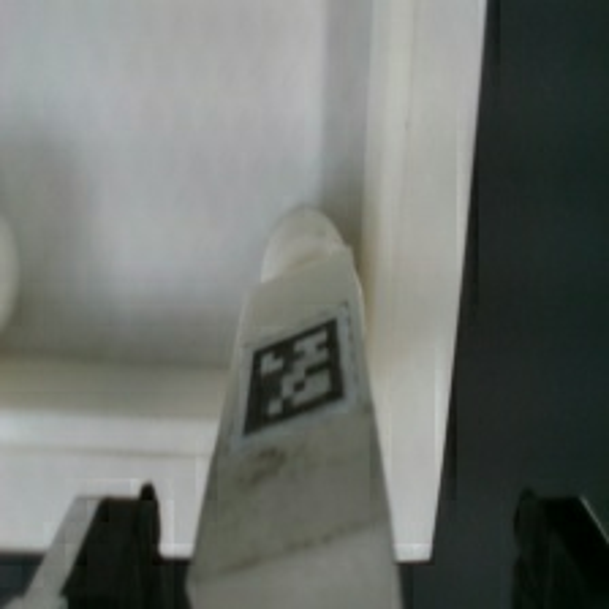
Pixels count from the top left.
What's the extra depth of pixel (553, 479) beyond pixel (88, 417)?
Options: 8cm | 5cm | 14cm
5cm
Along the viewing direction, how far away is pixel (186, 504)?
Options: 7cm | 14cm | 26cm
14cm
Find the depth of pixel (104, 392).
Options: 6cm | 30cm | 14cm | 3cm
14cm
How far away from the viewer does pixel (292, 430) sit?
Options: 8cm | 4cm
8cm
What is the distance between the camera and pixel (118, 112)?
Options: 14cm | 25cm
14cm
Measure the straight-line distance from pixel (553, 479) to pixel (292, 430).
Options: 15cm | 10cm
15cm
What's the depth of pixel (137, 194) in this frame?
Options: 14cm | 7cm
14cm
Pixel (88, 417) from pixel (118, 112), distance?
Options: 6cm | 1cm | 3cm | 2cm
6cm
